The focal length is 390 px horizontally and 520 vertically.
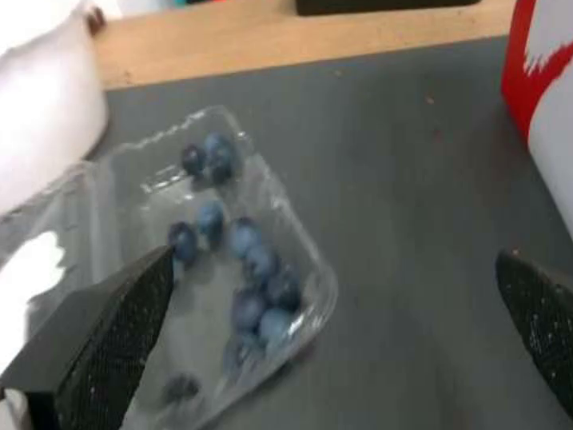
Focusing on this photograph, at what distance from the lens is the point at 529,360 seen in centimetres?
16.4

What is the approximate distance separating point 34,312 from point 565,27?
0.947ft

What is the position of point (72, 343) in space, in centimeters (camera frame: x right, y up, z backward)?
(-4.3, -2.0, -7.8)

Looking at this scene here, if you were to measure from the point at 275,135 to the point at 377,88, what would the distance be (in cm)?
10.0

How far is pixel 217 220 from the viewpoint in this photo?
260 millimetres

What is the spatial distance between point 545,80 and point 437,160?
0.076m

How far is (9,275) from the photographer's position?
22.9 centimetres

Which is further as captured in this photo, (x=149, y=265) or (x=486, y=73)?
(x=486, y=73)

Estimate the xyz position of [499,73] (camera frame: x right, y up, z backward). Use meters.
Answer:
(0.182, 0.090, -0.328)

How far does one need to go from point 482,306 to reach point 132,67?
473 millimetres

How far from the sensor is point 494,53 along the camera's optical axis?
0.352 m

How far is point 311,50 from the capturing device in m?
0.434

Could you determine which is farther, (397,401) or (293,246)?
(293,246)

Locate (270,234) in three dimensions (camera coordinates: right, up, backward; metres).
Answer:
(-0.011, -0.010, -0.254)

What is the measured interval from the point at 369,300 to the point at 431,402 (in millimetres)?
53

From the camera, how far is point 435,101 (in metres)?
0.318

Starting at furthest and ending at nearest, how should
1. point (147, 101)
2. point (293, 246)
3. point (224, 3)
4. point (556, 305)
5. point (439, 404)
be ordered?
1. point (224, 3)
2. point (147, 101)
3. point (293, 246)
4. point (439, 404)
5. point (556, 305)

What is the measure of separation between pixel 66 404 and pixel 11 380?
1.2 centimetres

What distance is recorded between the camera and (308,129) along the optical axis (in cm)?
33.0

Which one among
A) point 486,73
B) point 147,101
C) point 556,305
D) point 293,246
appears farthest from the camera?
point 147,101

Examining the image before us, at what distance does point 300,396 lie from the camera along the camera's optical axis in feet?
0.577

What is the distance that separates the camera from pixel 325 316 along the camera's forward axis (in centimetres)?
20.2

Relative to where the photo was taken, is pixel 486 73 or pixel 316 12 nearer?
pixel 486 73
